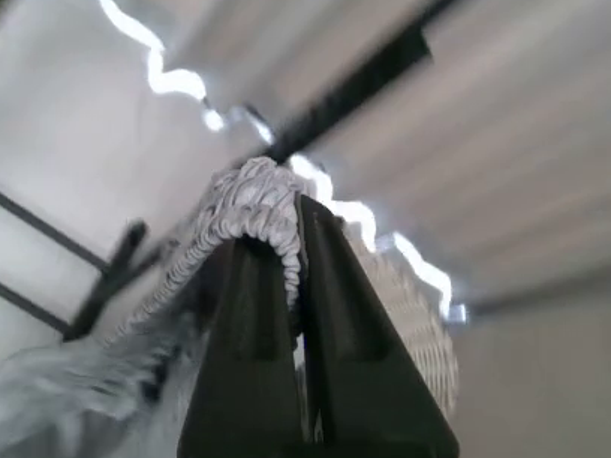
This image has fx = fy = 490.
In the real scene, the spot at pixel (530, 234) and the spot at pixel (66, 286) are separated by 4.0 feet, point to point.
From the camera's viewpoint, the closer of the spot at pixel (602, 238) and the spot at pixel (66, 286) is the spot at pixel (66, 286).
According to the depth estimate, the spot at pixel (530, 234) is 4.8 feet from the camera.
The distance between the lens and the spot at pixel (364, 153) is 4.5 feet.
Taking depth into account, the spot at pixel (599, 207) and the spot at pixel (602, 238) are 0.4 feet apart.
